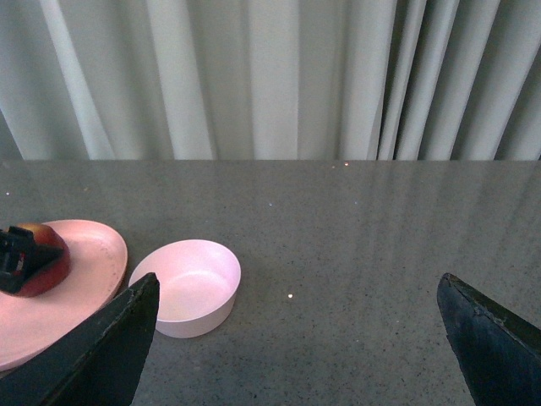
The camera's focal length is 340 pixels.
1. Range to the spot at 381,319?
That's 37.9 centimetres.
2. From the camera, how far is the spot at 15,152?
Close to 74.3 centimetres.
3. Say the depth of the spot at 374,213.
Looks like 55.7 centimetres.
4. For this image, is the camera closer to the spot at 106,137 or not, when compared with the spot at 318,326? Answer yes or no.
No
5. Which of the spot at 257,328 and the spot at 462,197 is the camera farther from?
It's the spot at 462,197.
